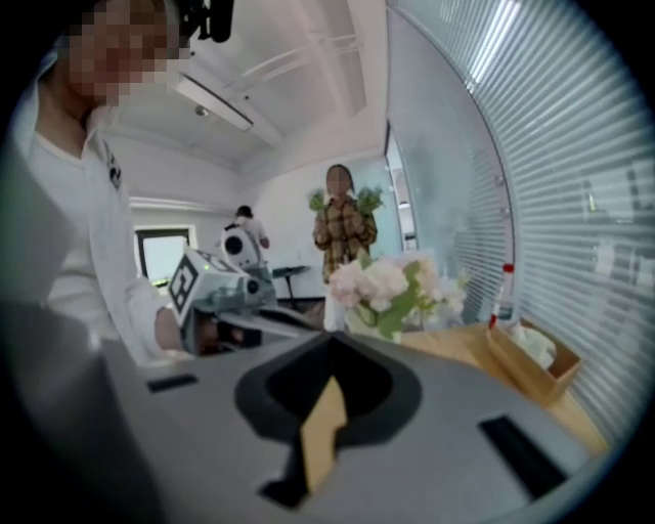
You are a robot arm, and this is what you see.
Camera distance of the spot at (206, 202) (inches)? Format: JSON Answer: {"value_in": 90.2}
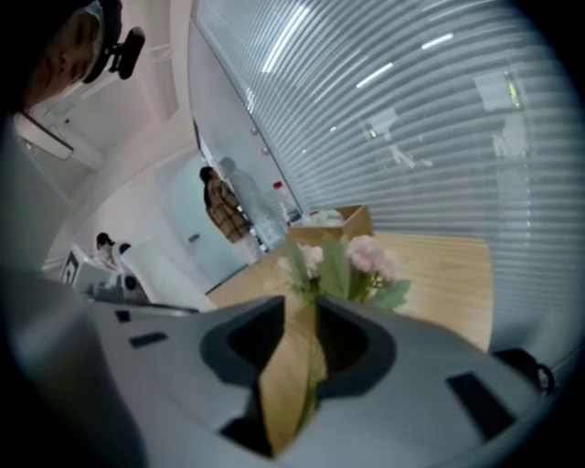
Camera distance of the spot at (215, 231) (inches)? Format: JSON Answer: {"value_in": 81.8}
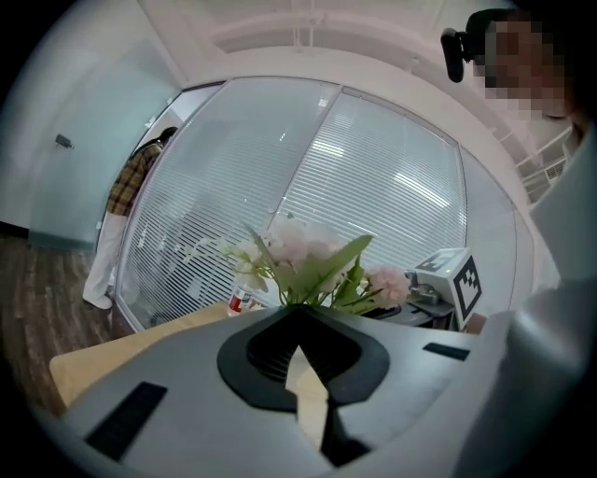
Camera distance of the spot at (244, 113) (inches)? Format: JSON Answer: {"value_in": 29.7}
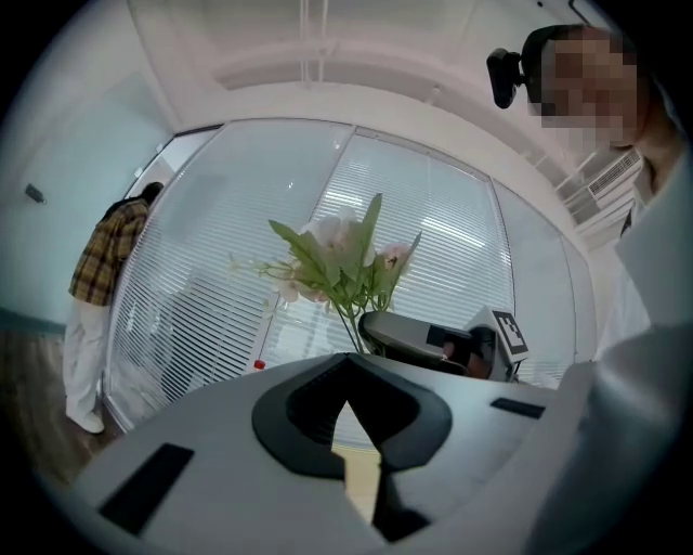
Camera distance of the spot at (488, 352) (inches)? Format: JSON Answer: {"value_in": 4.6}
